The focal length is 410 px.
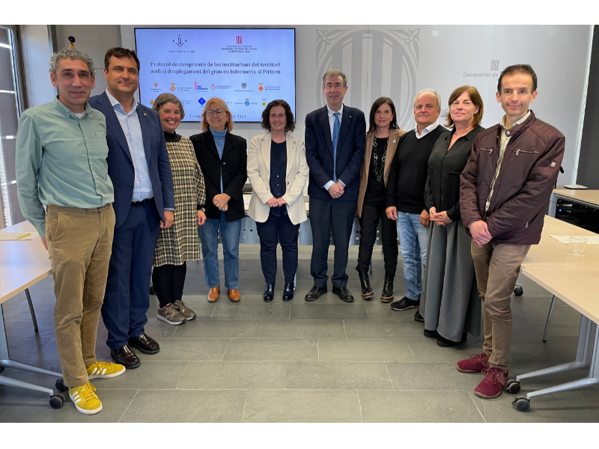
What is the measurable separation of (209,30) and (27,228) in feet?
10.6

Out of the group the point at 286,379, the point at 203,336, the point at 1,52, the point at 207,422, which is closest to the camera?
the point at 207,422

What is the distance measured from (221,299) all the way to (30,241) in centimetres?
157

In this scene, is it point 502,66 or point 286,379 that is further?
point 502,66

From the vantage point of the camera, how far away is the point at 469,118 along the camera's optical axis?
2.62 metres

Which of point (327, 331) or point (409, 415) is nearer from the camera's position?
point (409, 415)

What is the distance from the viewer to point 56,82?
2076 millimetres

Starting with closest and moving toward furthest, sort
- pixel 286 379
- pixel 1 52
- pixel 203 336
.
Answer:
1. pixel 286 379
2. pixel 203 336
3. pixel 1 52

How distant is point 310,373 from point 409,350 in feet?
2.43

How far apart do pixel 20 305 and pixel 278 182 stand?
8.12ft

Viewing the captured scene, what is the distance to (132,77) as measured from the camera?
2.44m

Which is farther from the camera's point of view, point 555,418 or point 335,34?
point 335,34

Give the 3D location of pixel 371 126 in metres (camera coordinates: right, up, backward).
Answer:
(0.62, 0.83, -3.53)

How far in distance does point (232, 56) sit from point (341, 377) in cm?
417

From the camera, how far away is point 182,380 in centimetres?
248

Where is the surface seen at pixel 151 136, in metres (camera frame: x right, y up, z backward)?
(-0.92, 0.55, -2.57)

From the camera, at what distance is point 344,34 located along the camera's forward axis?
5074 millimetres

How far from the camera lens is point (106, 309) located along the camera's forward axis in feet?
8.43

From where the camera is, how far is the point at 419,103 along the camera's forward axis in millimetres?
3078

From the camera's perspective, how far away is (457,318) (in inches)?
108

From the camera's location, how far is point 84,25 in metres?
5.33

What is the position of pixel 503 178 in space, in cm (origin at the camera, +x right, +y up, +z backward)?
(107, 24, -218)

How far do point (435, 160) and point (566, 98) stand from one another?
3662 millimetres
